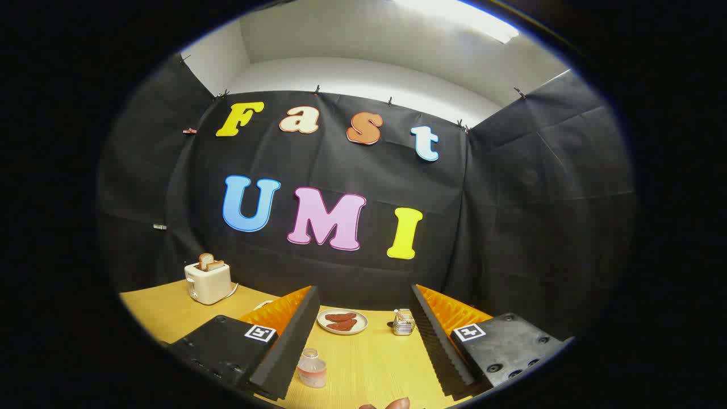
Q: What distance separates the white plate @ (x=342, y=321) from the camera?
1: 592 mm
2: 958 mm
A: 1
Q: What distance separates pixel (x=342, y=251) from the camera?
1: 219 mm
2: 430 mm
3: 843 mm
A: 3
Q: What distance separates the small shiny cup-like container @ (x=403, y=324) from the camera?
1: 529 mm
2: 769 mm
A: 1
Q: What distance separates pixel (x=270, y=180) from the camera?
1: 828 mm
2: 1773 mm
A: 1
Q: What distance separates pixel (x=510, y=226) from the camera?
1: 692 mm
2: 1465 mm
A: 1
